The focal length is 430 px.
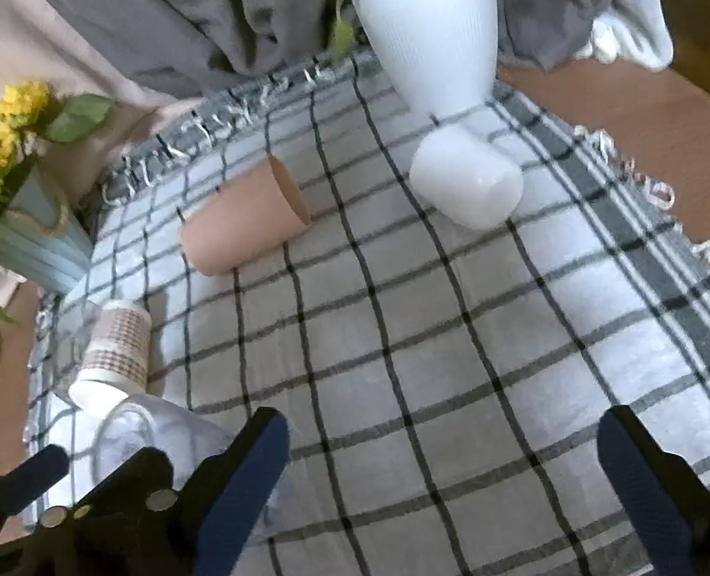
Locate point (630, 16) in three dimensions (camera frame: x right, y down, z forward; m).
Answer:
(0.312, -0.337, 0.363)

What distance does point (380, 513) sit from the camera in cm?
23.3

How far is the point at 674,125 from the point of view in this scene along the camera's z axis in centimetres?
31.5

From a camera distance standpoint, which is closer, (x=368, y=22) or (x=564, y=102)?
(x=368, y=22)

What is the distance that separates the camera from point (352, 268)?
344mm

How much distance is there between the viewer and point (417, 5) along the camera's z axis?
307 mm

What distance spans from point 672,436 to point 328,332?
245 millimetres

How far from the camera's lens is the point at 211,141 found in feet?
1.79

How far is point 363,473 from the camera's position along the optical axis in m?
0.25

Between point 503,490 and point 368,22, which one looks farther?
point 368,22

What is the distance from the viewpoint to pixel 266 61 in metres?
0.52

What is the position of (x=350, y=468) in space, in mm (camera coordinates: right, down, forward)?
(-6, 113, 256)

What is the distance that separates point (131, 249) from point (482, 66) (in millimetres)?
457

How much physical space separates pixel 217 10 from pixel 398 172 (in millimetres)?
327

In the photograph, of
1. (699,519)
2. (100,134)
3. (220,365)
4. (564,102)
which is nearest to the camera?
(699,519)

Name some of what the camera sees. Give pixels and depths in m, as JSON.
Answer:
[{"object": "white cup", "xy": [468, 180], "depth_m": 0.281}, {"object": "ribbed cup", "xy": [112, 355], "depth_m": 0.317}, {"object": "green plant", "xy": [436, 24], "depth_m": 0.325}, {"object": "pink cup", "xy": [244, 222], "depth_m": 0.350}]

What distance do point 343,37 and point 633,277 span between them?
0.32m

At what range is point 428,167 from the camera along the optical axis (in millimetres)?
300
